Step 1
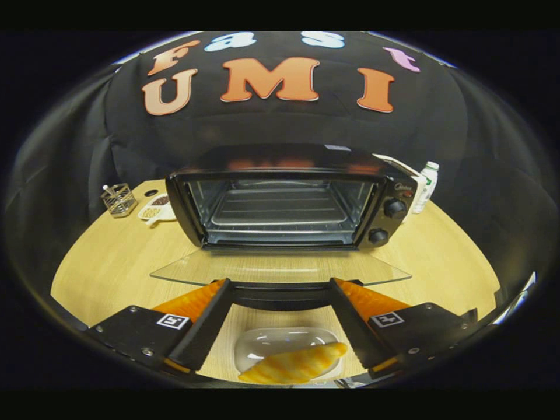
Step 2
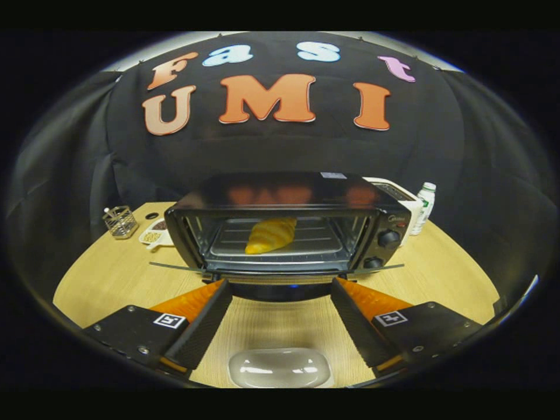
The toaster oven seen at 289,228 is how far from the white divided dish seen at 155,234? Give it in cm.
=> 42.2 centimetres
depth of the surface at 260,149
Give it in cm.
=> 75.0 centimetres
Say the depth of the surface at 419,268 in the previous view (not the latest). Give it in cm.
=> 31.5 centimetres
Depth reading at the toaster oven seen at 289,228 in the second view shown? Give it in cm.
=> 37.3 centimetres
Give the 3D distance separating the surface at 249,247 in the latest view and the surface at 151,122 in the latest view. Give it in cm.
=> 86.6 centimetres
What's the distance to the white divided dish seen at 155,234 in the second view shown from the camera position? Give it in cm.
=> 49.6 centimetres
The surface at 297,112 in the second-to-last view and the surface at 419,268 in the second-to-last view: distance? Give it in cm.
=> 72.5 centimetres
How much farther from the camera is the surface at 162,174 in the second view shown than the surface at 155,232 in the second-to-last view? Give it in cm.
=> 40.8 centimetres
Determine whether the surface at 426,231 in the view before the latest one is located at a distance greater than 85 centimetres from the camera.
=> no
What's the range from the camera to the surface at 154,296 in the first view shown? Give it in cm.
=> 24.4 centimetres
